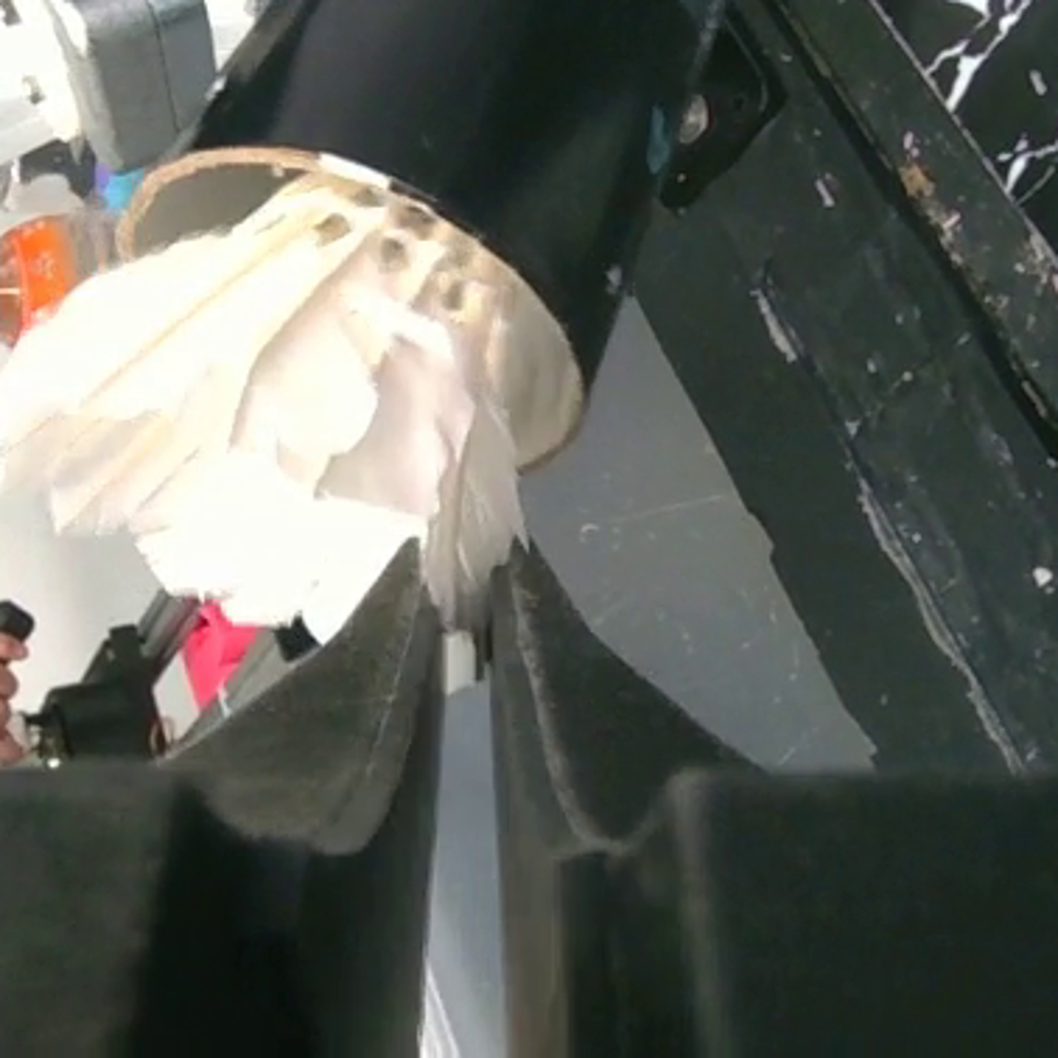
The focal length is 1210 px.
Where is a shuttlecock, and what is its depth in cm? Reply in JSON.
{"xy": [253, 412], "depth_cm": 14.1}
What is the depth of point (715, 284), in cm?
47.7
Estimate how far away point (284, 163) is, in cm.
15.0
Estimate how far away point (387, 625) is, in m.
0.109
